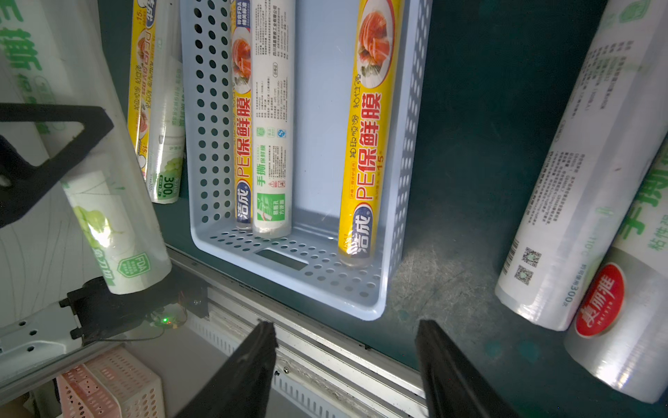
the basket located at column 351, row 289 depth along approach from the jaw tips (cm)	9
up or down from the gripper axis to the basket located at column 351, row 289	down
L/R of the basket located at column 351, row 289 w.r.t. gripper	right
